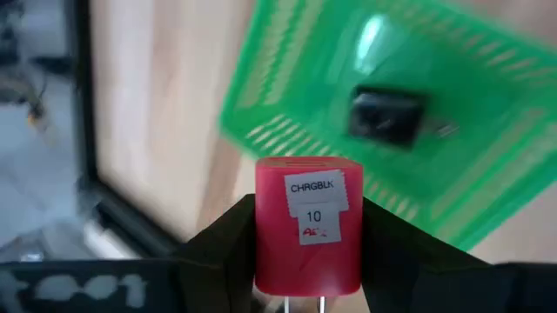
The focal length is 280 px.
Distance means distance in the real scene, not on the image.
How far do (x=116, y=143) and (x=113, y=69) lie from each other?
10.5 cm

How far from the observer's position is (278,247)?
80mm

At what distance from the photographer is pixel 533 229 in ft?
0.557

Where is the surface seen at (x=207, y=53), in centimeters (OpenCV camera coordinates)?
(-6.6, -9.6, 25.4)

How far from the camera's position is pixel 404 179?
0.646 ft

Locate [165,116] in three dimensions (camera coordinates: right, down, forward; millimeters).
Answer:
(-128, -48, 314)

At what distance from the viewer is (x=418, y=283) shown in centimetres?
6.2

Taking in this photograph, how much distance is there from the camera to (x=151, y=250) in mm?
411

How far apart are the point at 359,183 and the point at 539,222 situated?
162 millimetres

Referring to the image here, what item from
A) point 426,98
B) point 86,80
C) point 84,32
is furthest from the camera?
point 86,80

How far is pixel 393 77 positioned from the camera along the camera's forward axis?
0.181m

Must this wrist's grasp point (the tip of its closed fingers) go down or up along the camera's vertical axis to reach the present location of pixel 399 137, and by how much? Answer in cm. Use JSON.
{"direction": "up", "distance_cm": 3.3}

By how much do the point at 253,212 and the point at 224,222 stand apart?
0.039 feet

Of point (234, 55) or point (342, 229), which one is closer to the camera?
point (342, 229)

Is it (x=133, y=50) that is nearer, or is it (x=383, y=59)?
(x=383, y=59)

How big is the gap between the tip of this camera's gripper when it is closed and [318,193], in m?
0.034

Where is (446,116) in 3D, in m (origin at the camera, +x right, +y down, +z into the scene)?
(0.102, -0.027, 0.172)

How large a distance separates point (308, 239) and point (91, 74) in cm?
40.2

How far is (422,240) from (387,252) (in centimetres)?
1.0

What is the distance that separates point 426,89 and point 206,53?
18.5 cm

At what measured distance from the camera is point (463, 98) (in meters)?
0.165

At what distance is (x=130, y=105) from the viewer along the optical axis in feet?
1.121

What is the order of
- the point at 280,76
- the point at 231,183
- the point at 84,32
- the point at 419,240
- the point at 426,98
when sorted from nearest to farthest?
the point at 419,240 < the point at 426,98 < the point at 280,76 < the point at 231,183 < the point at 84,32

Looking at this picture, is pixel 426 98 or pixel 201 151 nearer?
pixel 426 98

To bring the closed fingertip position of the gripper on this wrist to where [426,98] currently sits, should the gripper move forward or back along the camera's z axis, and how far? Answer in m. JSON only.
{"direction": "forward", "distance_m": 0.066}

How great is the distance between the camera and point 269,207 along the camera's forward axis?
0.079 meters

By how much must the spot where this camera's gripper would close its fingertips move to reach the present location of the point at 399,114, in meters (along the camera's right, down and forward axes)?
(0.068, -0.049, 0.074)
